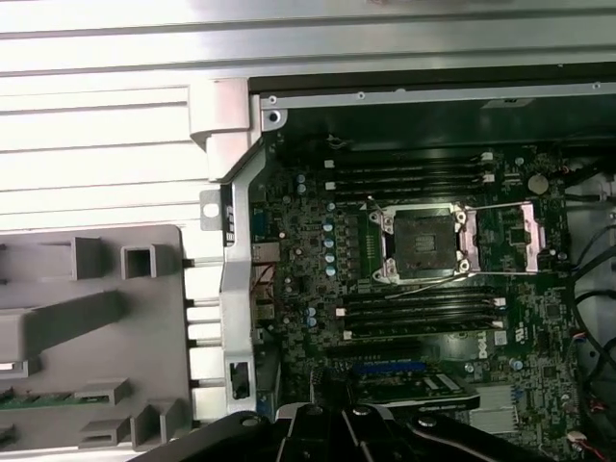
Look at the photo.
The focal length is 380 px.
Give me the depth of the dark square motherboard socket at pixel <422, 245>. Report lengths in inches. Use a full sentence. The distance from the camera to the dark square motherboard socket at pixel <422, 245> is 14.2 inches.
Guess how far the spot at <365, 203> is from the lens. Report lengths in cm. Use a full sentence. Measured from the camera, the spot at <365, 203> is 36.3 centimetres away.
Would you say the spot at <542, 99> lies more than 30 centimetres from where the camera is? no
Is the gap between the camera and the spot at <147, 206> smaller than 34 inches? yes
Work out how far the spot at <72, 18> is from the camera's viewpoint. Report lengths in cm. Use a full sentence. From where the picture was taken, the spot at <72, 18> is about 38.1 centimetres away.
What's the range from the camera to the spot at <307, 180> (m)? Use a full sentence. From where the picture was taken, the spot at <307, 180> is about 0.362 metres away.
